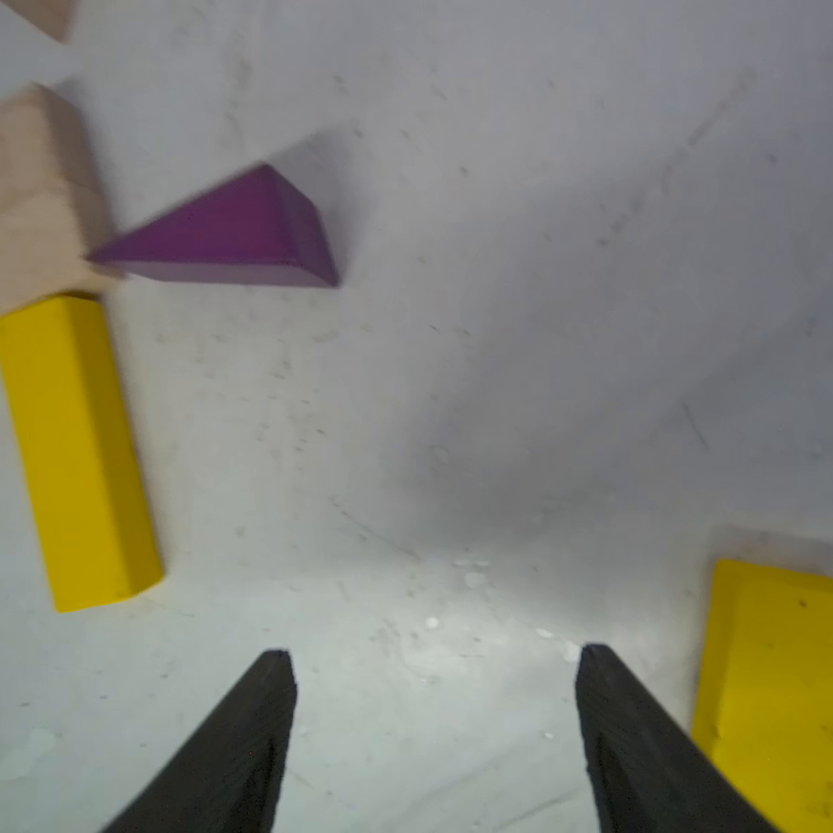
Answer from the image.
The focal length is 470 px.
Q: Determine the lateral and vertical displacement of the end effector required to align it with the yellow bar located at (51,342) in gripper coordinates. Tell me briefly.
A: You'd move 4.8 inches left and 1.5 inches up.
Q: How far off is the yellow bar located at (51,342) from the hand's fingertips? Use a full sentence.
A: Distance from the claw tips to the yellow bar located at (51,342) is estimated at 6.0 inches.
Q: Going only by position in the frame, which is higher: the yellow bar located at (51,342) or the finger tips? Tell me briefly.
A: In the frame, the yellow bar located at (51,342) appears higher than the finger tips.
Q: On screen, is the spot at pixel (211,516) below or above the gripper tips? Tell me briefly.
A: In the photo, the spot at pixel (211,516) is above the gripper tips.
